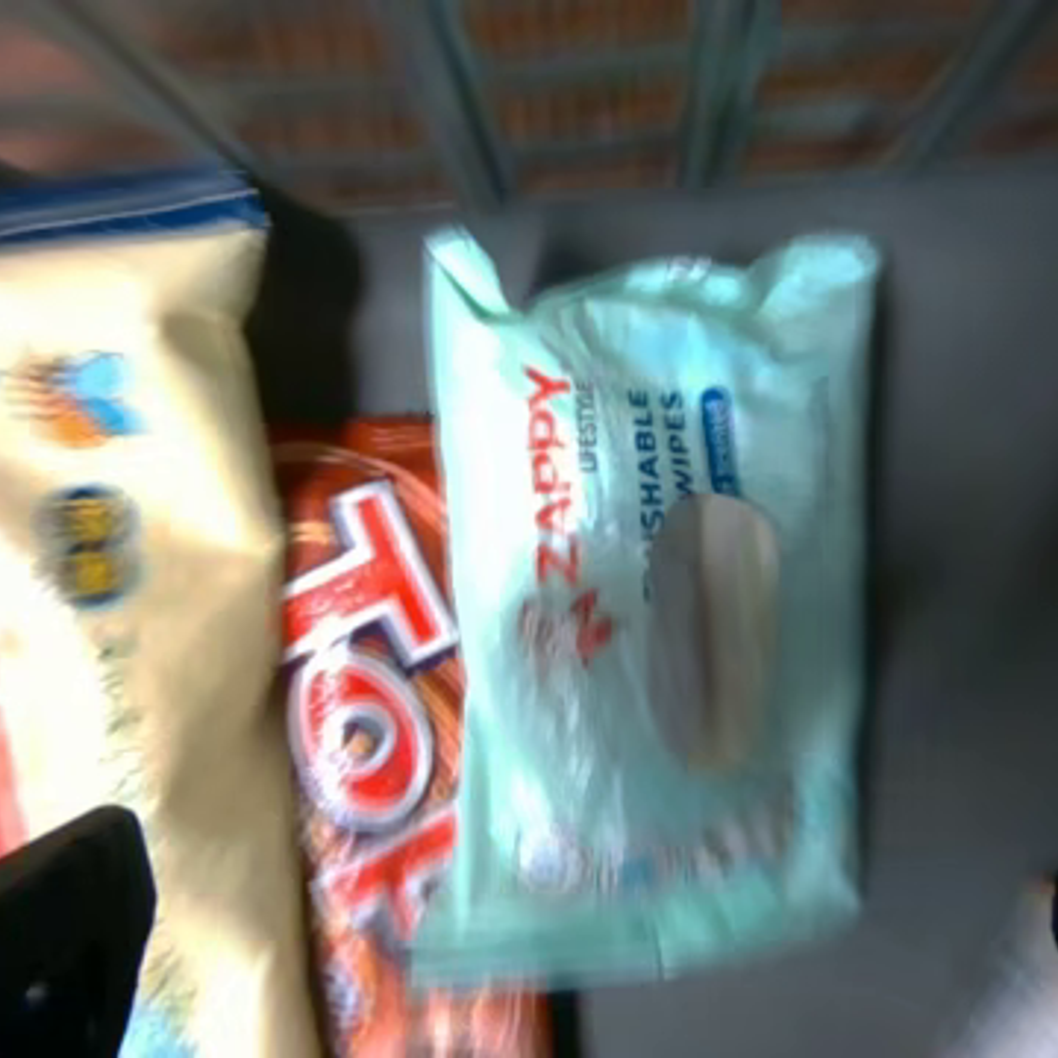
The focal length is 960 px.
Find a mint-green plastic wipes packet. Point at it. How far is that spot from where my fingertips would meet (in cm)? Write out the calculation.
Where the fingertips would meet: pixel (590, 868), depth ~ 9.5 cm
Mint-green plastic wipes packet: pixel (648, 401), depth ~ 14.9 cm
Ahead = object depth - fingertip depth = 14.9 - 9.5 = 5.4 cm
Right of the fingertips ~ 0.8 cm
Down from the fingertips ~ -5.4 cm
Total distance = sqrt(ahead**2 + right**2 + down**2) = sqrt(5.4**2 + 0.8**2 + (-5.4)**2) = 7.7 cm
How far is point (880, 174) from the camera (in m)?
0.17
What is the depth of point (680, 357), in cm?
15.0
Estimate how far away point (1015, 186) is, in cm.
16.8
